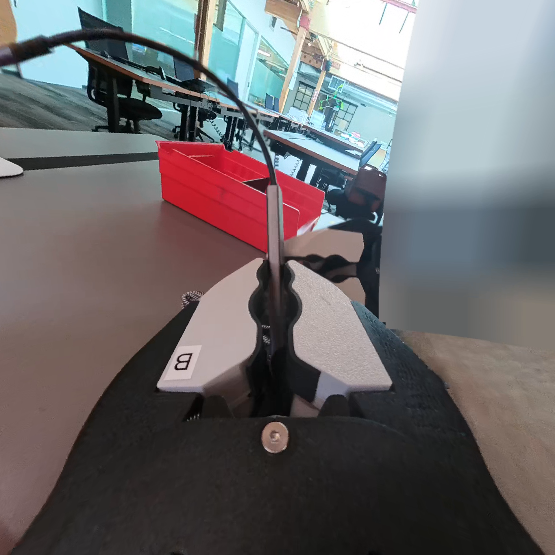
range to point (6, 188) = 33 cm
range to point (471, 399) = 17 cm
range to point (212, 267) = 35 cm
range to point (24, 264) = 24 cm
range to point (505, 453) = 14 cm
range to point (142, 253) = 32 cm
